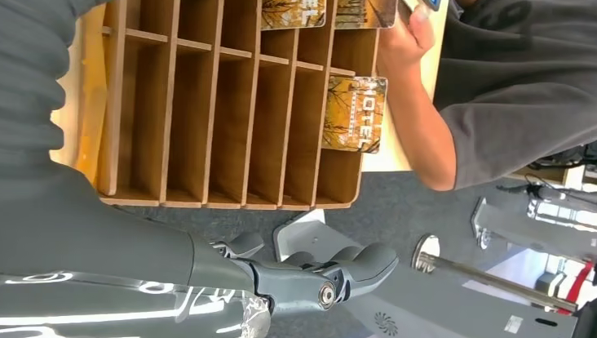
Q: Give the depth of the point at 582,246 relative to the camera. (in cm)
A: 237.3 centimeters
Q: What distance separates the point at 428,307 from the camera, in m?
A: 1.046 meters
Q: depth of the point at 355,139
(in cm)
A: 24.3 centimeters
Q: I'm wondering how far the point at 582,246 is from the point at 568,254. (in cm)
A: 9.7 centimeters
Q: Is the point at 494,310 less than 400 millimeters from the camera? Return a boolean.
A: false
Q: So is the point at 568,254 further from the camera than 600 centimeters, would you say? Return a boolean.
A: false
